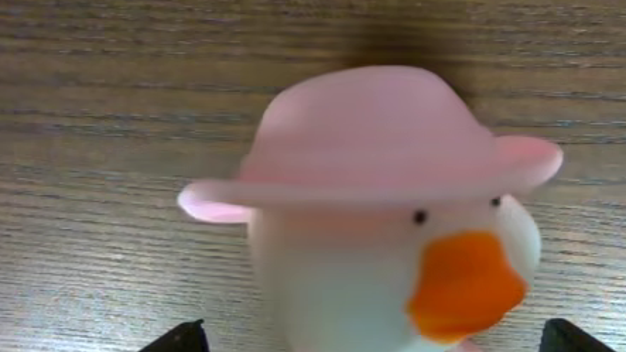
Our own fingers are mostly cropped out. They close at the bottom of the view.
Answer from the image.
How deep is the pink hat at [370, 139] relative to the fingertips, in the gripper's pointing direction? 0.7 cm
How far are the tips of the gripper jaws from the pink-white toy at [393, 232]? 3.4 cm
